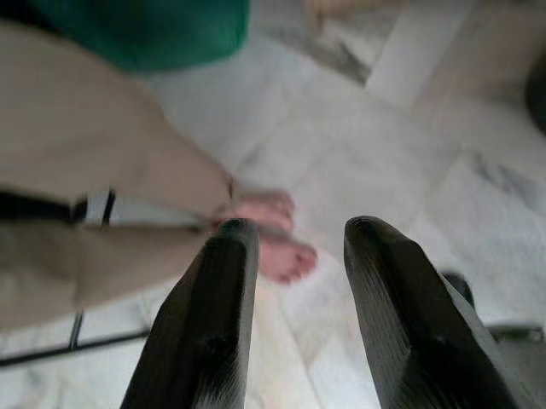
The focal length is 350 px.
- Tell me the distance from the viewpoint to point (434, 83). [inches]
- Approx. 26.8 in
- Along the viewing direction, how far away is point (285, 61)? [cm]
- Approx. 76.7 cm
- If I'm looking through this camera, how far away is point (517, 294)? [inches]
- Approx. 23.9 in
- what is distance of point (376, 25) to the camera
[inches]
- Approx. 28.1 in
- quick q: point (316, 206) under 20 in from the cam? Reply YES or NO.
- NO
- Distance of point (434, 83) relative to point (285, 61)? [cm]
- Approx. 31.3 cm
